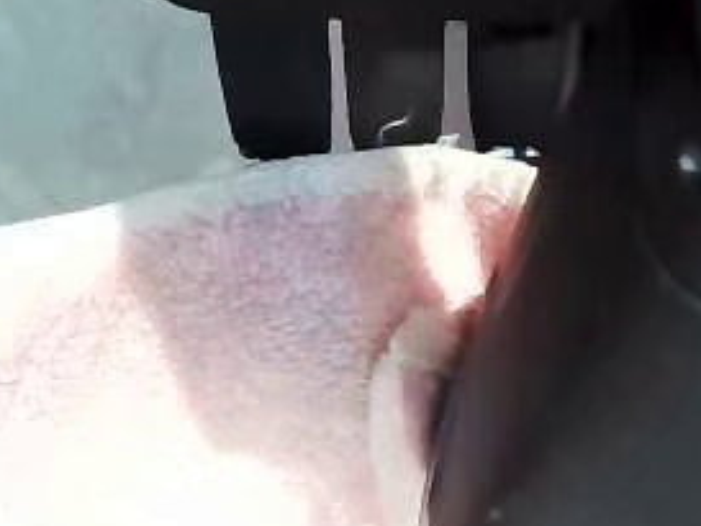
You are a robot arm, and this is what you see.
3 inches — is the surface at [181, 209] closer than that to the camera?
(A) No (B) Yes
(A)

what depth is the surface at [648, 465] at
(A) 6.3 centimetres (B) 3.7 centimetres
(A)

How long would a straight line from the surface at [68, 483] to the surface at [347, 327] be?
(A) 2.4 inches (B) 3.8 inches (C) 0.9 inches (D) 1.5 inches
(A)

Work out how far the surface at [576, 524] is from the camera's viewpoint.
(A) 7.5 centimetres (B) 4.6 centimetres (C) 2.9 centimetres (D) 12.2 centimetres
(A)

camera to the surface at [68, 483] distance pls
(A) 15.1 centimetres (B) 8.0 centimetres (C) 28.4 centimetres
(A)

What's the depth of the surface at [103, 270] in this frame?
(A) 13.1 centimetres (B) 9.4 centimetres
(A)

